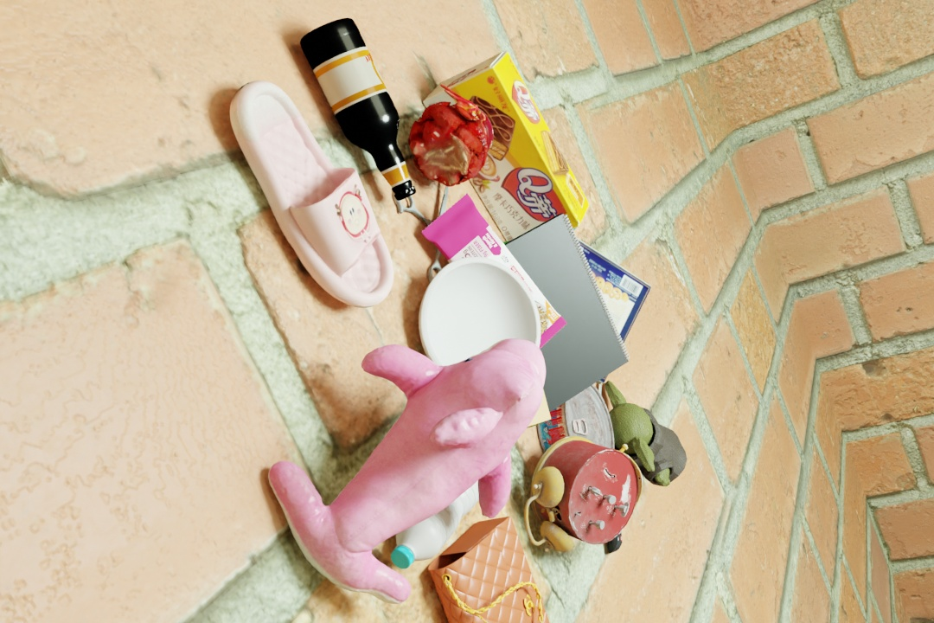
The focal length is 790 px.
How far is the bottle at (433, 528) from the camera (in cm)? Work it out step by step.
Endpoints: (390, 559), (478, 501)
True span ≈ 9.8 cm
Apparent span = sqrt((478 - 390)^2 + (559 - 501)^2) = 105 px
Depth = focal length * true span / apparent span = 790 * 9.8 / 105 = 73.7 cm
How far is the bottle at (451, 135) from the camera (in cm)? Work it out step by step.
Endpoints: (470, 101), (429, 180)
True span ≈ 10.2 cm
Apparent span = sqrt((470 - 429)^2 + (180 - 101)^2) = 89 px
Depth = focal length * true span / apparent span = 790 * 10.2 / 89 = 90.5 cm
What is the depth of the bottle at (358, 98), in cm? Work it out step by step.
Endpoints: (324, 24), (408, 198)
True span ≈ 19.7 cm
Apparent span = sqrt((408 - 324)^2 + (198 - 24)^2) = 193 px
Depth = focal length * true span / apparent span = 790 * 19.7 / 193 = 80.6 cm
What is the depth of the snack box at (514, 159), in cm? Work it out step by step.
Endpoints: (480, 62), (575, 227)
True span ≈ 24.2 cm
Apparent span = sqrt((575 - 480)^2 + (227 - 62)^2) = 190 px
Depth = focal length * true span / apparent span = 790 * 24.2 / 190 = 100.6 cm
